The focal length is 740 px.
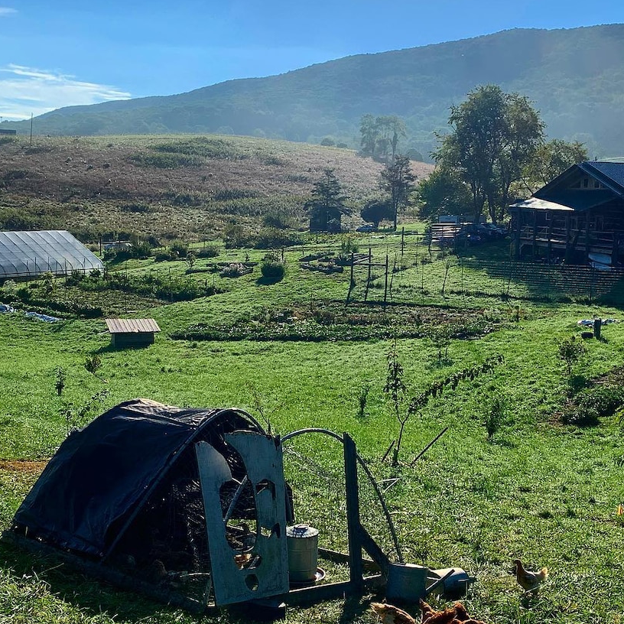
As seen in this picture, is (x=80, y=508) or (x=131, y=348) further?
(x=131, y=348)

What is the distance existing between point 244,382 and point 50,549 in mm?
15660

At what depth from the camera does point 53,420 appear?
19.9 meters

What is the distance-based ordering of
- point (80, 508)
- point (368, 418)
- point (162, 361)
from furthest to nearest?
1. point (162, 361)
2. point (368, 418)
3. point (80, 508)

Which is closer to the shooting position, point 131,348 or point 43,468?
point 43,468

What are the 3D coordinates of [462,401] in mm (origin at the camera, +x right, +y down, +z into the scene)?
(4594, 2740, 22579)

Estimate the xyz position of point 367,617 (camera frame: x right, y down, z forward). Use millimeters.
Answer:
(684, 3734, 9170)

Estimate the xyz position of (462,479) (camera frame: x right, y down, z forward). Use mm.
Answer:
(3191, 3540, 15716)

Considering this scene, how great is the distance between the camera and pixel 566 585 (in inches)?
393

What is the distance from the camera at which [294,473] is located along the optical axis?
15.8 metres

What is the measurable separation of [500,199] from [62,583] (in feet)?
213

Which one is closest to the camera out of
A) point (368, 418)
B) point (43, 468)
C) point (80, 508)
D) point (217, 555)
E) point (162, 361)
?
point (217, 555)

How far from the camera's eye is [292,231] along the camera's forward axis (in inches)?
2779

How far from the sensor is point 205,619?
893 cm

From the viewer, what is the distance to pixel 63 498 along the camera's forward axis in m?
11.0

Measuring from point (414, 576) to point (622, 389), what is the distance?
45.8 feet

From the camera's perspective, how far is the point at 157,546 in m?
10.6

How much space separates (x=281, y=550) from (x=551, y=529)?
217 inches

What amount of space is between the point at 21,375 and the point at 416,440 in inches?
592

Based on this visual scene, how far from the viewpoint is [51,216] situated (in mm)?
77487

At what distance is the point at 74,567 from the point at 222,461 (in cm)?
272

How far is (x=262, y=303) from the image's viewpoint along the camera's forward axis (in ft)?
132

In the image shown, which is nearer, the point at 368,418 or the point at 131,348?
the point at 368,418
